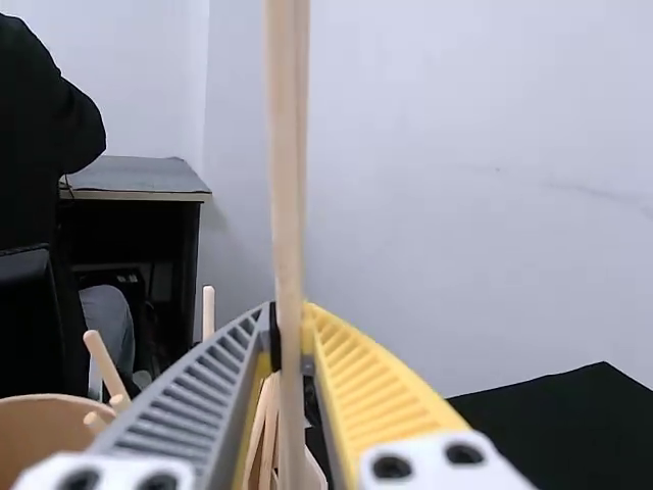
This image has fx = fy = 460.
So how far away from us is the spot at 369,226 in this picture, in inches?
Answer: 39.8 inches.
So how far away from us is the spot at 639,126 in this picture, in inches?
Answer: 23.6 inches.
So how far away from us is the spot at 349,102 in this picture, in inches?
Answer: 41.8 inches.
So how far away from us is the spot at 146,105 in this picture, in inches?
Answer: 56.3 inches.
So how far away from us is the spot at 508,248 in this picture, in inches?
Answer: 29.6 inches.
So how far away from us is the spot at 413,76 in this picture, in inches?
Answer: 35.8 inches.
